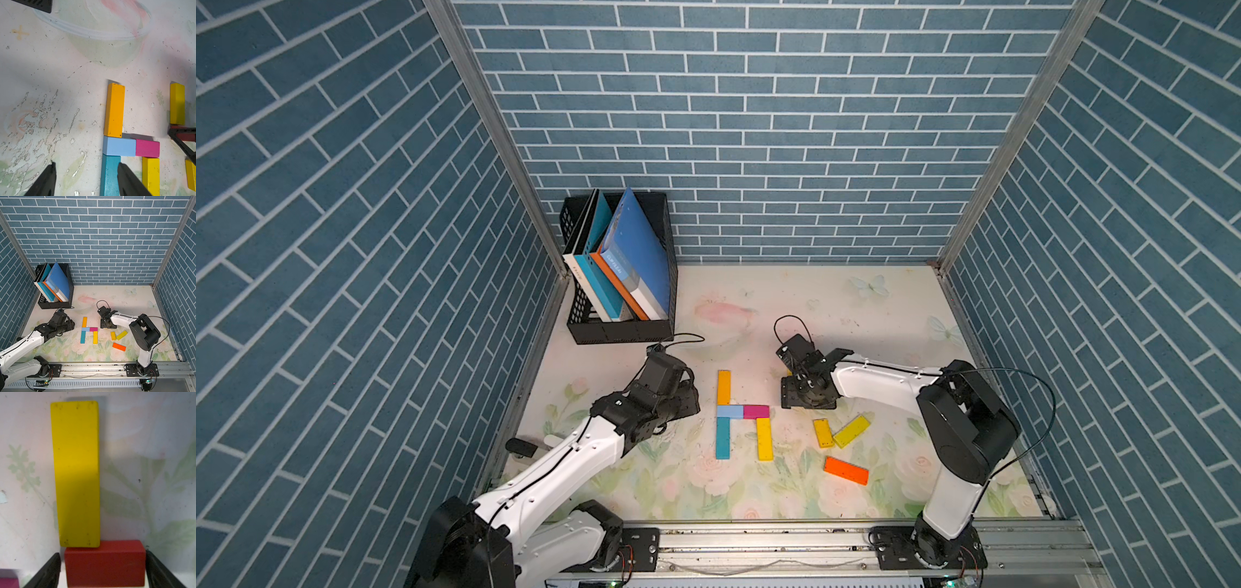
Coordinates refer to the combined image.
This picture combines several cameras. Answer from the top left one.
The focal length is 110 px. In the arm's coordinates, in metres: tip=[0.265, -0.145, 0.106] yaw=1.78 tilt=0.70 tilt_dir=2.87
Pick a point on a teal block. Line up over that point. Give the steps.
Teal block: at (110, 175)
Going straight down, the gripper lands at: (66, 140)
Error right in the picture ~ 0.071 m
Error up in the picture ~ -0.055 m
Picture right, in the arm's axes = (cos(yaw), sin(yaw)) = (cos(1.78), sin(1.78)) = (-0.208, 0.978)
Picture up, in the arm's axes = (-sin(yaw), cos(yaw)) = (-0.978, -0.208)
Move = error right * picture right + error up * picture up = 0.071 * (-0.208, 0.978) + (-0.055) * (-0.978, -0.208) = (0.039, 0.081) m
Target = tip + move = (0.265, -0.145) + (0.039, 0.081) = (0.304, -0.064) m
Distance to move = sqrt(0.039**2 + 0.081**2) = 0.090 m
Lined up already (within 0.02 m)? 0.090 >= 0.02, so no
